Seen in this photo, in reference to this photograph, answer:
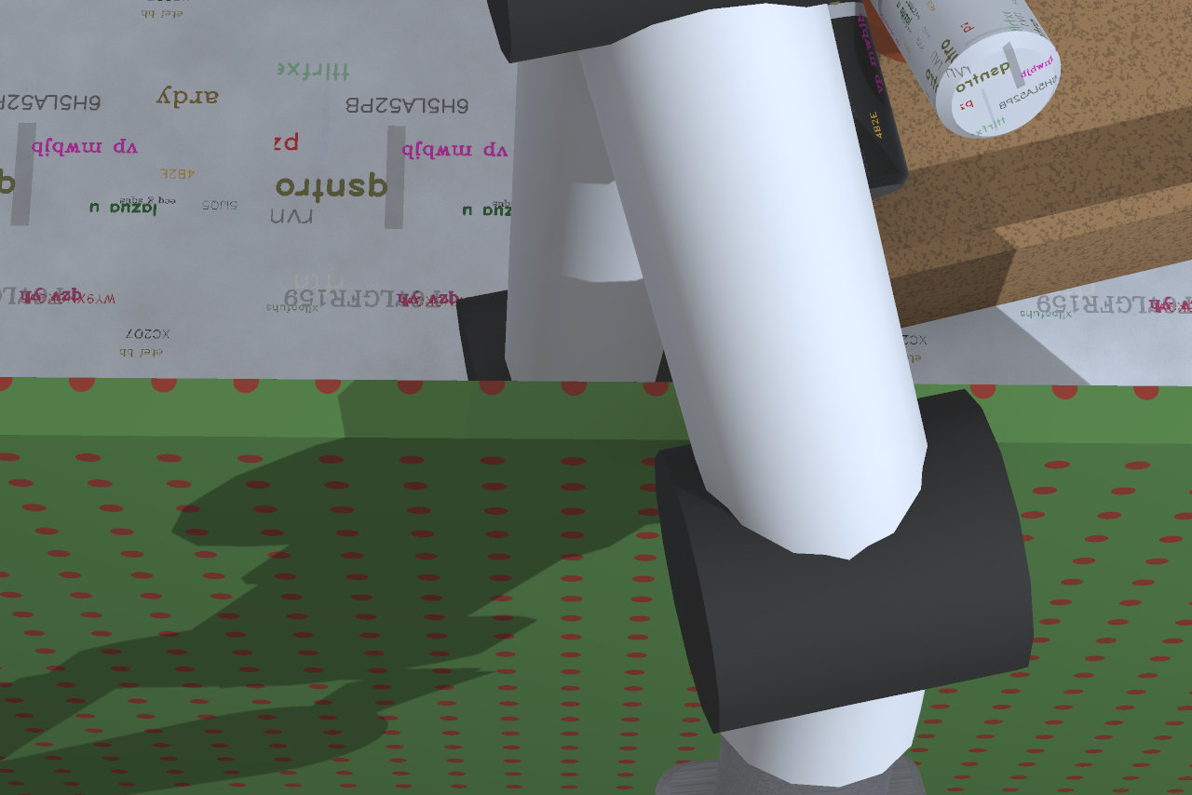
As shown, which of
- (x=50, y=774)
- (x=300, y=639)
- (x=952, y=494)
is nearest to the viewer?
(x=952, y=494)

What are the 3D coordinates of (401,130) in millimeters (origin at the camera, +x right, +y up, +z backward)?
(-103, 142, -1567)

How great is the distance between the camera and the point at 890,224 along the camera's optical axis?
1547 millimetres

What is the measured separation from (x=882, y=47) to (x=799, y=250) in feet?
2.592

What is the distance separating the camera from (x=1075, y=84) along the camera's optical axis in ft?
5.175

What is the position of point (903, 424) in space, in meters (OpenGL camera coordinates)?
(0.090, -0.008, -0.858)

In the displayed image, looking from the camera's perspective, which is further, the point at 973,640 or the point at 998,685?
the point at 998,685

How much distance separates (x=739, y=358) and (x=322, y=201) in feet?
2.481

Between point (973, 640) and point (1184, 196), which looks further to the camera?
point (1184, 196)

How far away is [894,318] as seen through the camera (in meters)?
0.850

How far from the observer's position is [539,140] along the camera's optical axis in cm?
93.7

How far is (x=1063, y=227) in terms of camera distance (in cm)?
146.9

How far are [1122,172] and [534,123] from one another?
700 millimetres

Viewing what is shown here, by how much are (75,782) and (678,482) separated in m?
0.628

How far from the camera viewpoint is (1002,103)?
1.460 meters

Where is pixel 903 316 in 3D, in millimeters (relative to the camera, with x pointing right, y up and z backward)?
(158, 41, -1515)

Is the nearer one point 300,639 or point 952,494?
point 952,494

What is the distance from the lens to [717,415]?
2.767 ft

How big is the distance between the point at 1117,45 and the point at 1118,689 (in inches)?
18.25

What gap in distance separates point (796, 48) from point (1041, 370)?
0.771 m

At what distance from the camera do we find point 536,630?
1.168m

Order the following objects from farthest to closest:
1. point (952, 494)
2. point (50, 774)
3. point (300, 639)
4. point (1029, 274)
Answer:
point (1029, 274) > point (50, 774) > point (300, 639) > point (952, 494)

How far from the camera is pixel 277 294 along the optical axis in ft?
5.030
